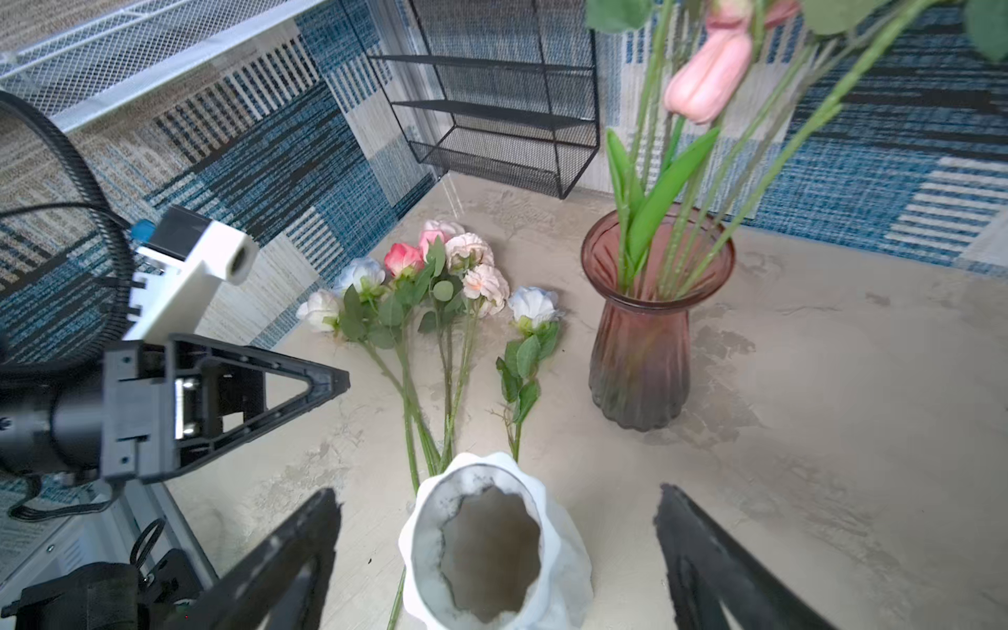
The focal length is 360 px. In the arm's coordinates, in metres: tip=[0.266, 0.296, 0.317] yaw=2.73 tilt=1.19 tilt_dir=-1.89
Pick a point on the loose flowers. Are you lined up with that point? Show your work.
Loose flowers: at (436, 284)
Spot straight below the gripper: (533, 555)
Error right in the image ≈ -0.145 m
Error up in the image ≈ 0.346 m
Image right, in the arm's axes = (cos(yaw), sin(yaw)) = (cos(2.73), sin(2.73)) = (-0.916, 0.400)
Image up, in the arm's axes = (-sin(yaw), cos(yaw)) = (-0.400, -0.916)
Move = error right × image right + error up × image up = -0.145 × (-0.916, 0.400) + 0.346 × (-0.400, -0.916) = (-0.006, -0.375) m
Goal = tip + move = (0.266, 0.296) + (-0.006, -0.375) = (0.260, -0.079) m
Distance to move = √((-0.006)² + (-0.375)²) = 0.375 m
Lined up (within 0.02 m)? 0.375 ≥ 0.02, so no
